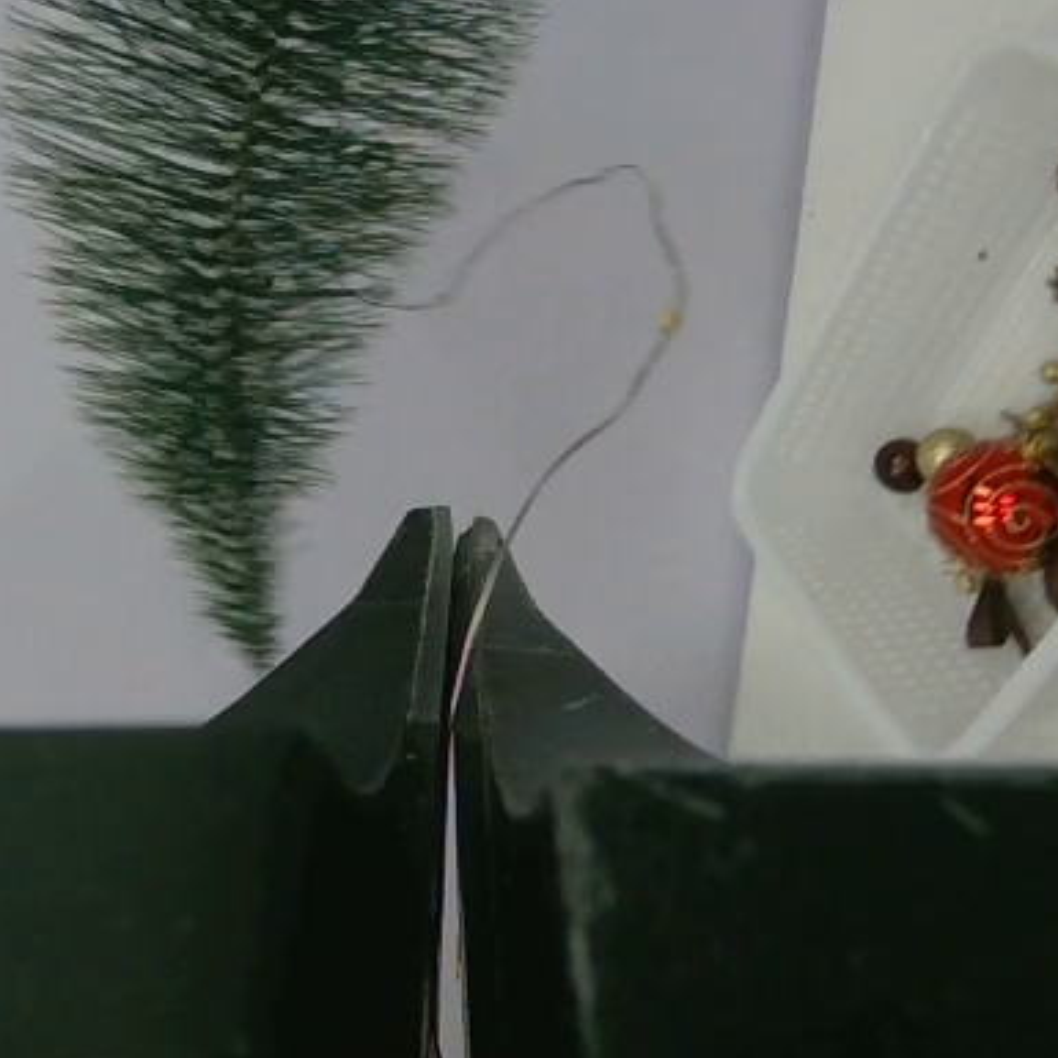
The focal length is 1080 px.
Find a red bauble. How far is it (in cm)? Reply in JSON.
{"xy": [998, 509], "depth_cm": 57.6}
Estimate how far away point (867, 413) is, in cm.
71.1
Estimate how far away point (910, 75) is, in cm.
78.5
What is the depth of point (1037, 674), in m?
0.50
